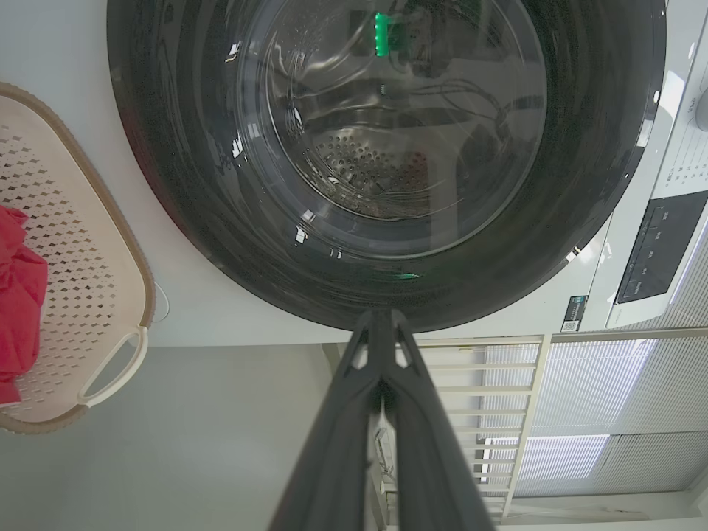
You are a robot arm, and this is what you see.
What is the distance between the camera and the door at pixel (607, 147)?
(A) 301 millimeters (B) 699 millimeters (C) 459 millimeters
(A) 301 millimeters
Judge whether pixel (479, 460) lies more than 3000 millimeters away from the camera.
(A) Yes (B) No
(B) No
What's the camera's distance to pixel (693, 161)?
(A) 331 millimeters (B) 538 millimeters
(A) 331 millimeters
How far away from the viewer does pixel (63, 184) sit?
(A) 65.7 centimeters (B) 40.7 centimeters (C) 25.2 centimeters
(B) 40.7 centimeters
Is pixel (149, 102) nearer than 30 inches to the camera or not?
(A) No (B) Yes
(B) Yes
